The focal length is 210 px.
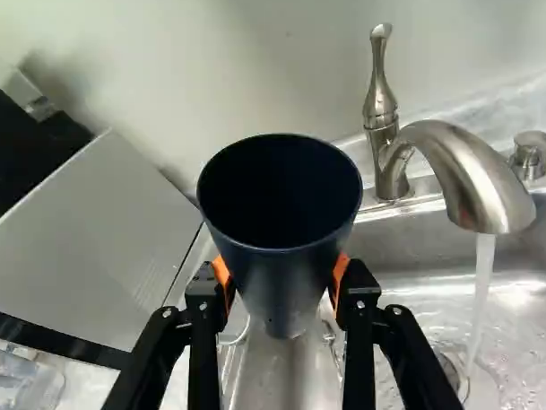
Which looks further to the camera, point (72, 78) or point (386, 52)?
point (72, 78)

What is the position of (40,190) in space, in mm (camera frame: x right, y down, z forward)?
(-354, -22, 330)

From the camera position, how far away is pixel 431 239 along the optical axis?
0.390m

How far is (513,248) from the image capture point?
355 mm

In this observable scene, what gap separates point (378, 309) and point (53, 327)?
43.8 centimetres

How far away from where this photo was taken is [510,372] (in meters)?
0.311

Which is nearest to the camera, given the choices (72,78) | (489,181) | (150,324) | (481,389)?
(150,324)

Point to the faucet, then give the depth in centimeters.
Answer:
[464,177], 15.4 centimeters

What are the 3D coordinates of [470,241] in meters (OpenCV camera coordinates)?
(0.358, 0.067, 0.372)

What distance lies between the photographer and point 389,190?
37.3 centimetres

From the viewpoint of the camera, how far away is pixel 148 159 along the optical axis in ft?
1.812

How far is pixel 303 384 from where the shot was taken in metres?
0.425

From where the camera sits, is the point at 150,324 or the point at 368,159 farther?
the point at 368,159

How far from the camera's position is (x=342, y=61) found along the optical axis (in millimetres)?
361

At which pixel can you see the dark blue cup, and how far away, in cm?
[281,199], 14.2 cm

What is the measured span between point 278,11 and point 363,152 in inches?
11.08

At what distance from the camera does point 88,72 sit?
16.86 inches

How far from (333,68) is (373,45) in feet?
0.432

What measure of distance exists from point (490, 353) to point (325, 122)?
514 millimetres
